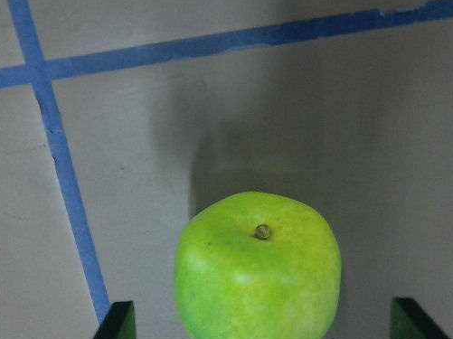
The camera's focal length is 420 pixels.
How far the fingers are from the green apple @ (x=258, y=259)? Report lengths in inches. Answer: 0.8
